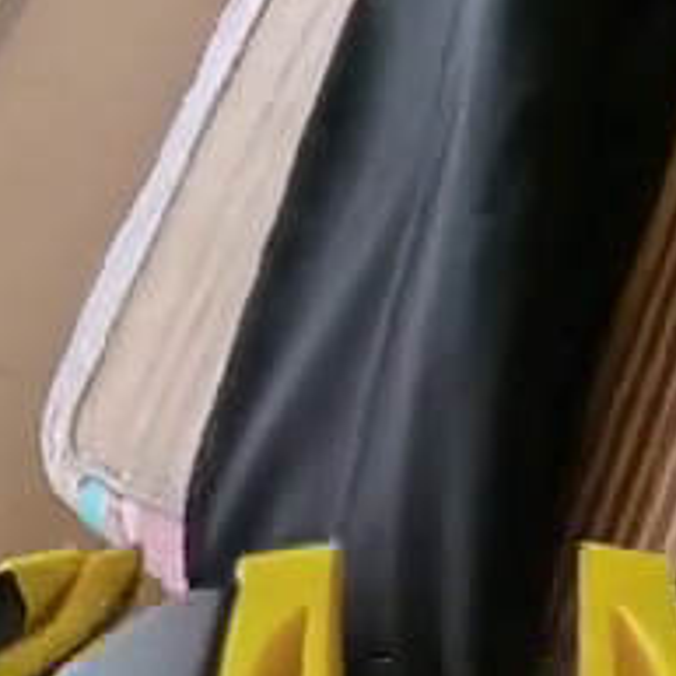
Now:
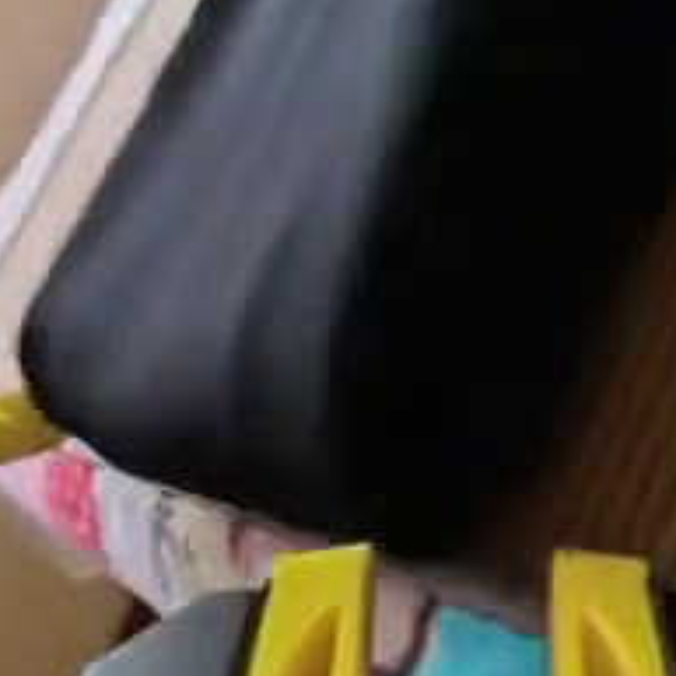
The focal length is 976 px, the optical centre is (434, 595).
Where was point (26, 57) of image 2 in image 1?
[128, 101]
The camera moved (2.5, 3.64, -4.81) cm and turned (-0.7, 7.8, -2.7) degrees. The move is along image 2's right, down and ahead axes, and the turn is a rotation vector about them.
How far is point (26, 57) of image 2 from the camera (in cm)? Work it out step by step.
Same point in image 1: (128, 101)
Lens distortion: too large to triangulate
Depth ≈ 116.1 cm
